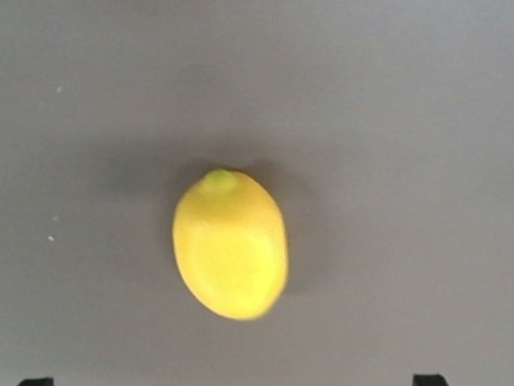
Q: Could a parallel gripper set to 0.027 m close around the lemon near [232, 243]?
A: No.
